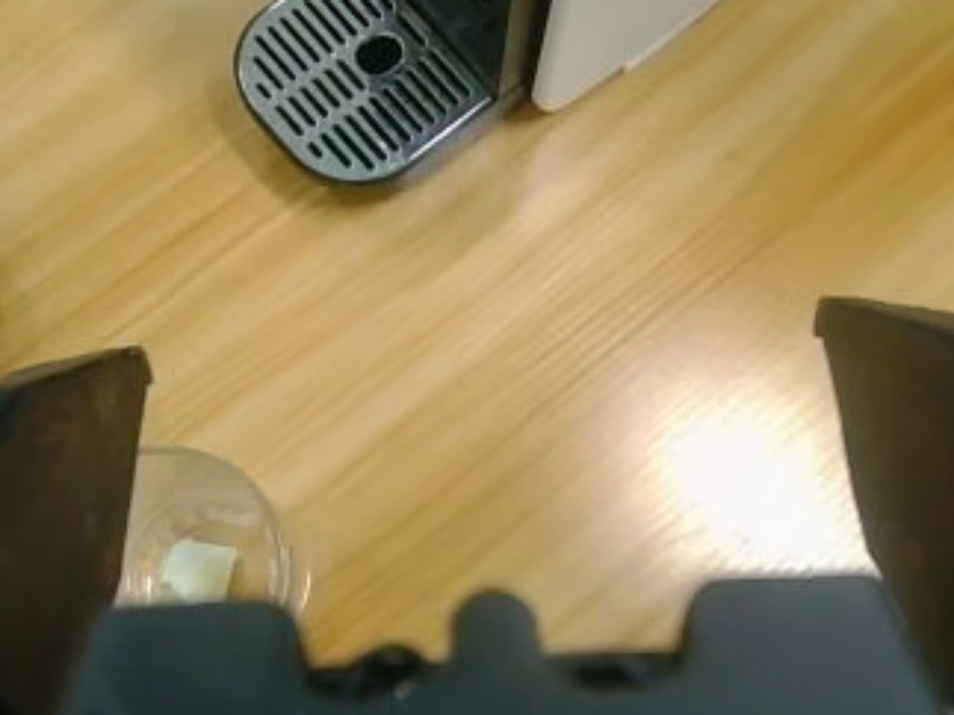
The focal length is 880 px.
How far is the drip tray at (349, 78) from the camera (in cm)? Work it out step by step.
Physical span ≈ 7.2 cm
Edge pixels: (281, 142), (423, 21)
Span in pixels = √((423 − 281)² + (142 − 21)²) = 187 px
Depth = focal length × physical span ÷ span in pixels = 880 × 7.2 ÷ 187 = 33.9 cm
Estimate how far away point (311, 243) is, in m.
0.345
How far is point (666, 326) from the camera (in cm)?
34.8
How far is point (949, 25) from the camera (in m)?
0.382
